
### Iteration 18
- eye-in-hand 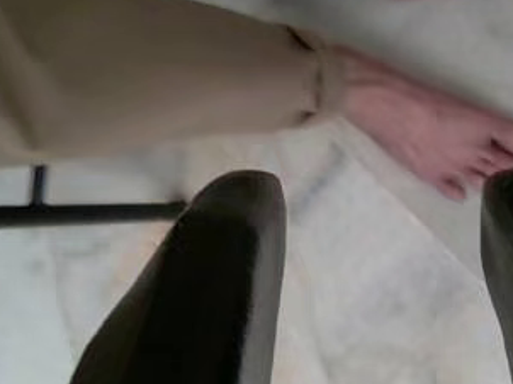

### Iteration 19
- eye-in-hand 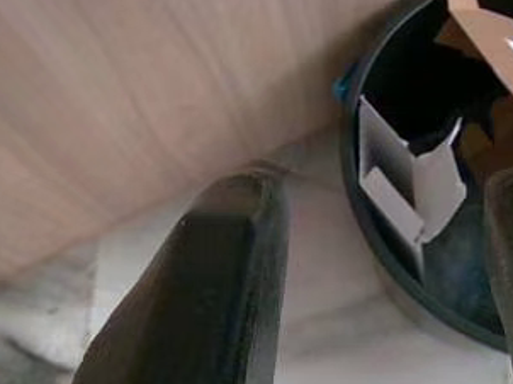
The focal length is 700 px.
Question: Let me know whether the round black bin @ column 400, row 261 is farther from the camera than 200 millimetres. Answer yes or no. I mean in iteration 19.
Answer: yes

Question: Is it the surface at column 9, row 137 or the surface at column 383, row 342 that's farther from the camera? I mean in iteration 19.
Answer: the surface at column 383, row 342

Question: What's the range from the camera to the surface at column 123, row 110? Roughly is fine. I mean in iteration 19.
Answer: 485 millimetres

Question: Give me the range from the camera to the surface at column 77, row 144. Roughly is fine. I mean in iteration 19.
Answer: 499 millimetres

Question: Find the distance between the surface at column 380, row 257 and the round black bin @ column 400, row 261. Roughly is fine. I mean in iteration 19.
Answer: 26 millimetres

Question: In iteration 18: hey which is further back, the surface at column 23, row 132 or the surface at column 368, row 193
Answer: the surface at column 368, row 193

